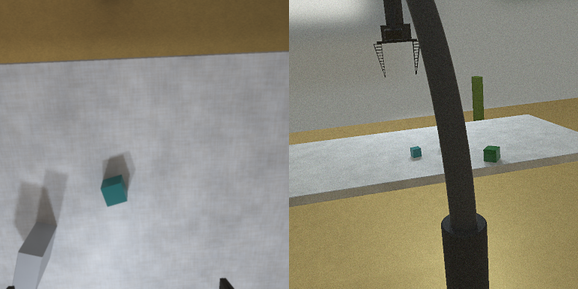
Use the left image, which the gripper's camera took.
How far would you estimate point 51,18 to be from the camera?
3.436ft

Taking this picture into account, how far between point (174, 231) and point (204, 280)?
11.7cm

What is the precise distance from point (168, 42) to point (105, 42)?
0.258 metres

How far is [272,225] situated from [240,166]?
0.124 meters

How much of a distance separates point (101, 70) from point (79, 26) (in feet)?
2.663

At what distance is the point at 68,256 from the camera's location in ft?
1.483

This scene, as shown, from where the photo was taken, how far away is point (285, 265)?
47.6 cm

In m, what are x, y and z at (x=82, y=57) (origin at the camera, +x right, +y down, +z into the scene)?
(-0.257, -0.359, 1.095)

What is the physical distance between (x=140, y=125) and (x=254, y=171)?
0.194 metres

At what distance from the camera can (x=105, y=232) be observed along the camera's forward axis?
17.36 inches

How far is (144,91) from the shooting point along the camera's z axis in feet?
1.238

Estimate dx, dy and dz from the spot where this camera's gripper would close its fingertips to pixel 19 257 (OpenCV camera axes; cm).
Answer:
(-15.9, 9.1, 24.6)

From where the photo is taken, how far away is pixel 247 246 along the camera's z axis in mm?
461

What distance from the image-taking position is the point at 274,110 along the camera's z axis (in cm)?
39.3

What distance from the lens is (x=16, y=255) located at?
0.447m

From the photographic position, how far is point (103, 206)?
0.427 m

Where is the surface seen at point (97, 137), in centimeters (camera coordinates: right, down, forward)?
(-7.0, -1.0, 39.4)

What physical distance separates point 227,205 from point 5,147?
0.358m

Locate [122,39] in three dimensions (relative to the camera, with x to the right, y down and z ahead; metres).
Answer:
(-0.092, -0.428, 1.081)
